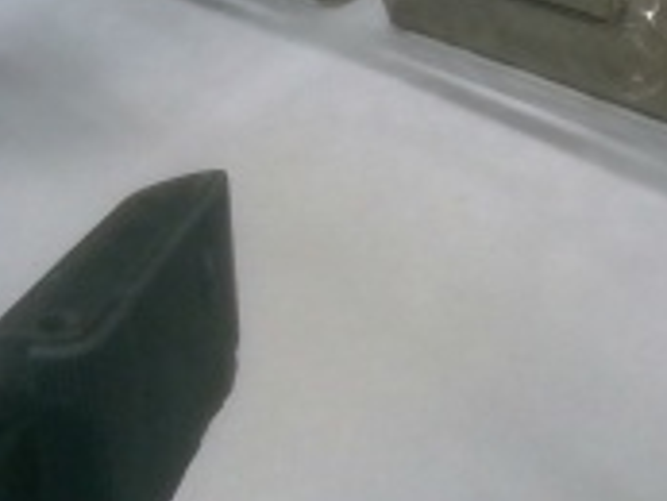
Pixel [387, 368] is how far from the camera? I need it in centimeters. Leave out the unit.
20.8
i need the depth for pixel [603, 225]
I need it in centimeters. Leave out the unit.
21.8
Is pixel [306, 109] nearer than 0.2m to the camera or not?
No
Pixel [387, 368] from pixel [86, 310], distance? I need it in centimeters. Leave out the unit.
14.2
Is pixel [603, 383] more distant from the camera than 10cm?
Yes
